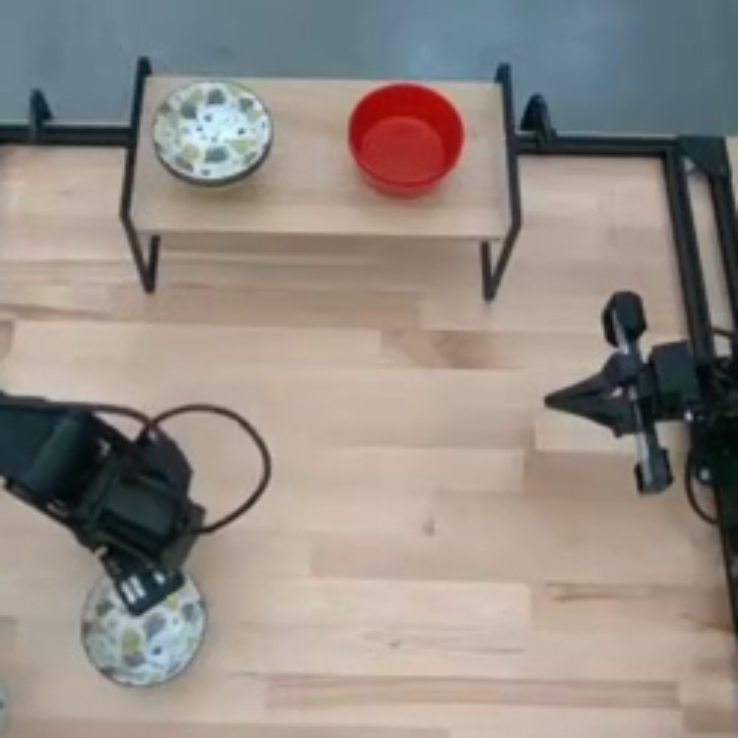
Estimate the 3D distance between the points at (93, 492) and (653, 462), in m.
0.482
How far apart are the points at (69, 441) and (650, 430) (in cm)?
51.3
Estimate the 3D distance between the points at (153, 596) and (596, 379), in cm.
44.8
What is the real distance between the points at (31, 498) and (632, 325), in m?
0.553
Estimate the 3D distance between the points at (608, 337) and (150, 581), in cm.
49.6
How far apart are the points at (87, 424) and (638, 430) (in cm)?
49.4
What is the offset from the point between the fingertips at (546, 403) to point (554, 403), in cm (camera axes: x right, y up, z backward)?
0.6, 0.1, 0.8
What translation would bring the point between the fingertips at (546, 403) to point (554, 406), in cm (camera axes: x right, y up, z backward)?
0.7, -0.2, 0.8
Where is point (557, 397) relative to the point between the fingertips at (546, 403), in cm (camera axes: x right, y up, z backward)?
1.0, 0.6, 0.7
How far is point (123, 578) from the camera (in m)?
0.825
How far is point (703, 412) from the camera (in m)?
0.808
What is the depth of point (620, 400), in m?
0.867
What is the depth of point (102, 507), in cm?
73.3
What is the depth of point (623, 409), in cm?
86.3
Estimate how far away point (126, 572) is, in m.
0.827
